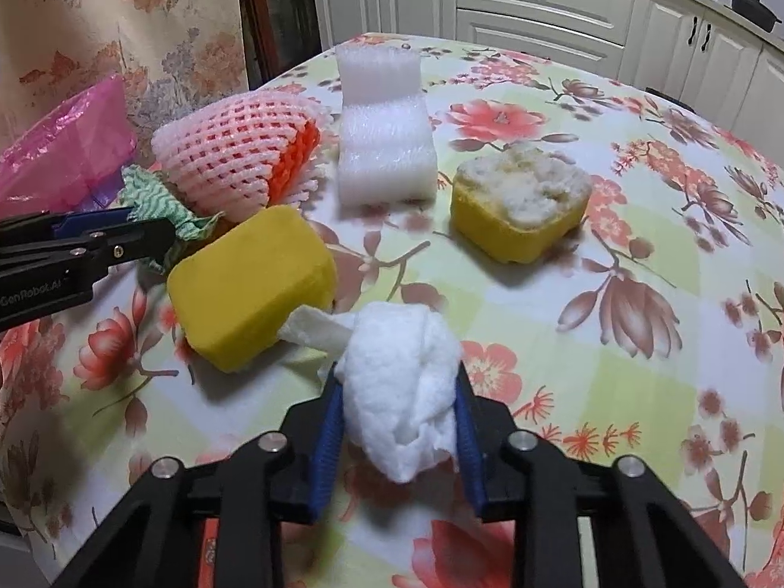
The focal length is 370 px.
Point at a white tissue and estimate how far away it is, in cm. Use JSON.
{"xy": [398, 354], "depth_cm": 10.0}
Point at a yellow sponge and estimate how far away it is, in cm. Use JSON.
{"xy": [236, 290], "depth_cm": 13.0}
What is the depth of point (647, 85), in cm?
107.7
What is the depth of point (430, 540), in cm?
10.1
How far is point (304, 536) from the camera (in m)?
0.103
